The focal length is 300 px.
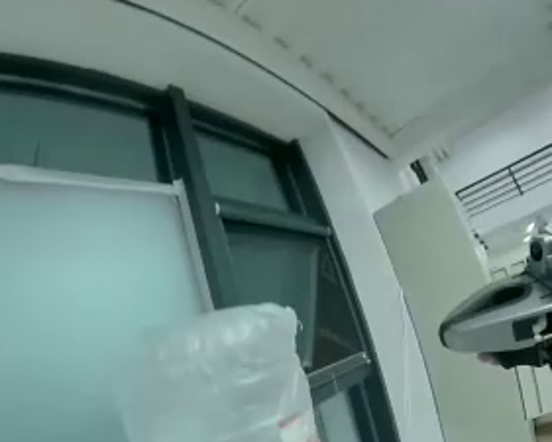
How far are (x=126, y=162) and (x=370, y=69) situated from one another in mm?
1786

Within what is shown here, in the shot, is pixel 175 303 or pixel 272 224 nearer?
pixel 175 303

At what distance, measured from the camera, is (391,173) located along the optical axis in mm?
2736

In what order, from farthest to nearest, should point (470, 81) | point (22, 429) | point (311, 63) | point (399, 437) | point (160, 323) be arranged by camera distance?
point (470, 81) > point (311, 63) > point (399, 437) > point (160, 323) > point (22, 429)

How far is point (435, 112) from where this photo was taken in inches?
105.25

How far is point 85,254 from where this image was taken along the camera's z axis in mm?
812

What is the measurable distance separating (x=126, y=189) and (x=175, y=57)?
0.710m

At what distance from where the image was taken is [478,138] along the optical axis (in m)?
6.958

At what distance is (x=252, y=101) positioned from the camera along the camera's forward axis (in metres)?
1.738

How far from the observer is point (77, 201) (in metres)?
0.885

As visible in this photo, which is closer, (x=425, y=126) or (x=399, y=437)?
(x=399, y=437)

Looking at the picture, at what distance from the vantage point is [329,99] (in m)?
2.104

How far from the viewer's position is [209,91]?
5.144ft

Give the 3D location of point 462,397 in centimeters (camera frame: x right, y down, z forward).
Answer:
(95.8, 79.9, 117.9)

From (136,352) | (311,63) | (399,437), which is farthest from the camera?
(311,63)

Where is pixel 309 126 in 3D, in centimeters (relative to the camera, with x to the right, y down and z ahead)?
(22.5, -63.7, 207.4)

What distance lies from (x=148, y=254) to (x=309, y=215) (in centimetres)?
119.1

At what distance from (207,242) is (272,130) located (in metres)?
1.155

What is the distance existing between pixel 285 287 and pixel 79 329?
1.103 meters

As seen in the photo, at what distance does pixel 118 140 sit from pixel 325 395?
1459 mm

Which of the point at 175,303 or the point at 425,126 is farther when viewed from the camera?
the point at 425,126

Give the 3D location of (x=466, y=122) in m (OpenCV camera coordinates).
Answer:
(1.625, -0.922, 2.468)

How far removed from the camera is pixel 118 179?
1.033 metres
